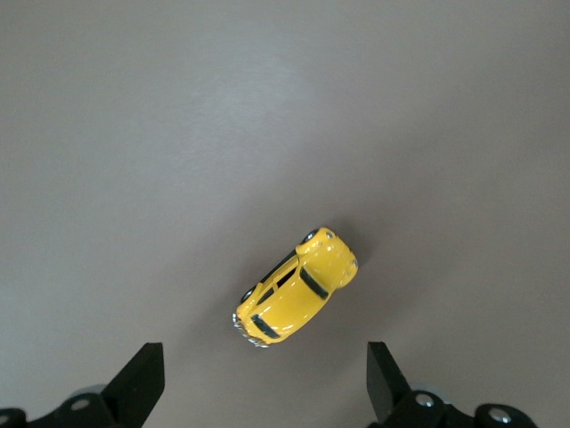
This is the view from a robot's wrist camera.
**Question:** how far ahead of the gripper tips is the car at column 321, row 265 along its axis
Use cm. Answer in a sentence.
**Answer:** The approach-axis offset between the TCP and the car at column 321, row 265 is 9.9 cm.

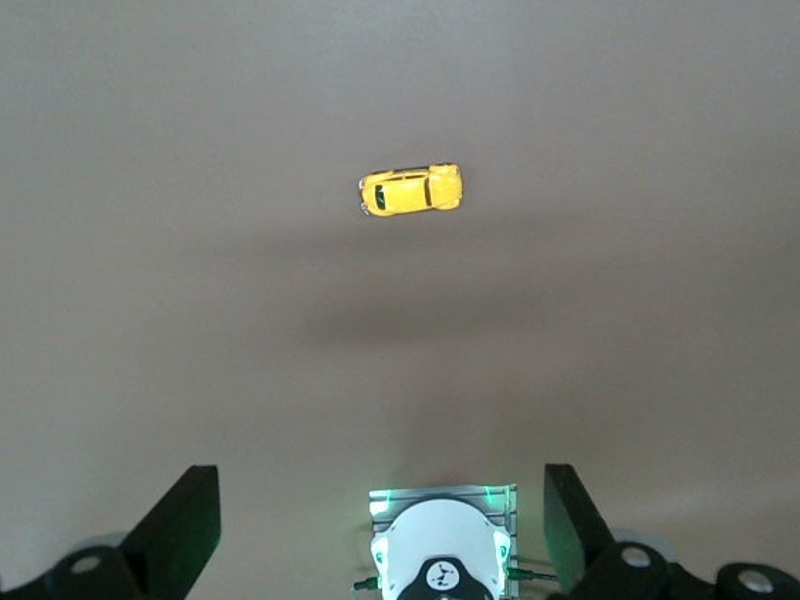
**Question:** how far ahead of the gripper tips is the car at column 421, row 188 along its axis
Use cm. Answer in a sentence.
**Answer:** The approach-axis offset between the TCP and the car at column 421, row 188 is 41.3 cm.

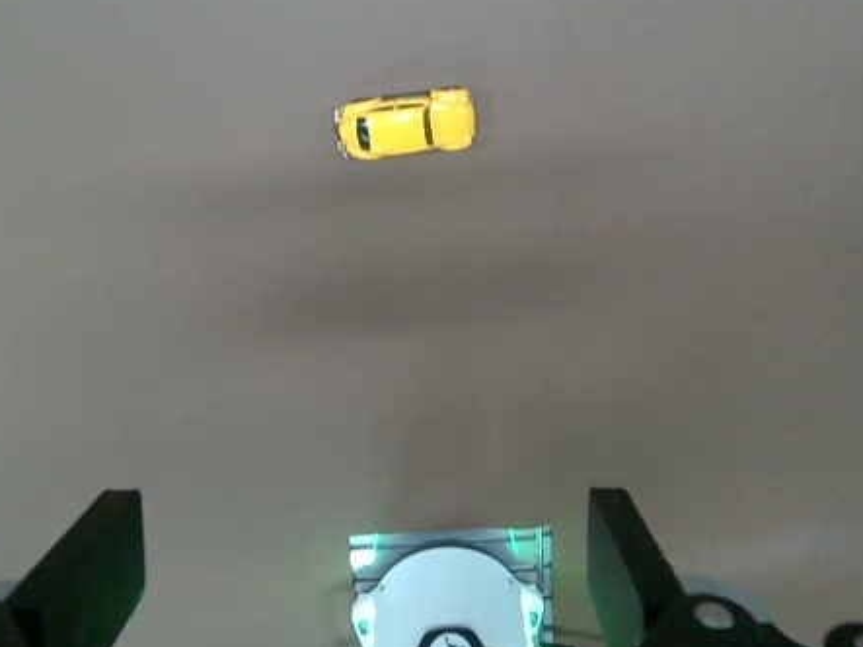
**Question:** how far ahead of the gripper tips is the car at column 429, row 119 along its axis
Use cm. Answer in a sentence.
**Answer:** The approach-axis offset between the TCP and the car at column 429, row 119 is 42.0 cm.

